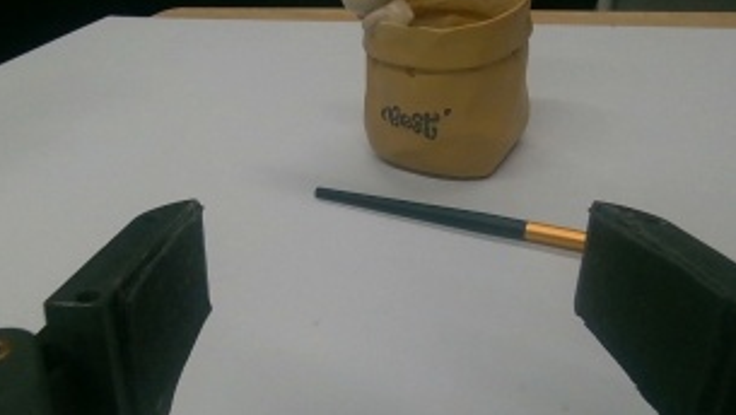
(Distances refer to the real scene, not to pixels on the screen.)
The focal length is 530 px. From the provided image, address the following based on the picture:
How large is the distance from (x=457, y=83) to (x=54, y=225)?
0.749 feet

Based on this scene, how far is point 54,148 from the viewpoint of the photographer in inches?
14.28

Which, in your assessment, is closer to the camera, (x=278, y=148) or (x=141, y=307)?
(x=141, y=307)

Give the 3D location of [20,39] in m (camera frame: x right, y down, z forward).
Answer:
(-0.627, -0.303, 0.915)

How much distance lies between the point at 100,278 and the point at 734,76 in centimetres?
34.8

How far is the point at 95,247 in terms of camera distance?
0.260 meters

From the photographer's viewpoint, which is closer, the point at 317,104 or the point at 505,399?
the point at 505,399

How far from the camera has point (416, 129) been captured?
249 millimetres

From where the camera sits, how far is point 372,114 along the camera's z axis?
0.868 ft

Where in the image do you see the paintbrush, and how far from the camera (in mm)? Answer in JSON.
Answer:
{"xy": [428, 213], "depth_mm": 237}

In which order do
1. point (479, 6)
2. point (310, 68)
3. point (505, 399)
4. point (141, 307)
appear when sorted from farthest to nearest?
point (310, 68), point (479, 6), point (505, 399), point (141, 307)

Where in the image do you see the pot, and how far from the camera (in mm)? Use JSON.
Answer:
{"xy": [447, 76], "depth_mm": 228}

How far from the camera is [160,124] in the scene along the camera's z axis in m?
0.370

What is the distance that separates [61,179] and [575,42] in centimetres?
36.0

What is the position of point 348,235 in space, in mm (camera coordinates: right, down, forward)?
(-9, 13, 238)

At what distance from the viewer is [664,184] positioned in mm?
234

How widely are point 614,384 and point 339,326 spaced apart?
9.2 centimetres

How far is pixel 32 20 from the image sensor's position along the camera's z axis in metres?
0.928

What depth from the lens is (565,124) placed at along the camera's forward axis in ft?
0.951
